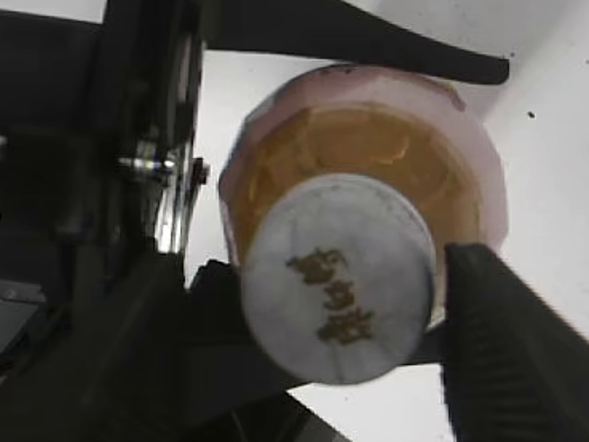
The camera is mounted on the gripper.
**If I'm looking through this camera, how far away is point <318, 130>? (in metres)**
Point <318, 130> sits 0.150m from the camera.

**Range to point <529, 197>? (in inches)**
Point <529, 197> appears at a camera distance of 12.6in.

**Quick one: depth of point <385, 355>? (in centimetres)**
The estimated depth of point <385, 355> from the camera is 11.6cm.

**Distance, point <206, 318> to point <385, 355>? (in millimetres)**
The estimated distance from point <385, 355> to point <206, 318> is 77mm.

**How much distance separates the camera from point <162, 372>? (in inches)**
The distance between the lens and point <162, 372> is 4.2in.

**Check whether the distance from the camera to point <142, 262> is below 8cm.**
No.

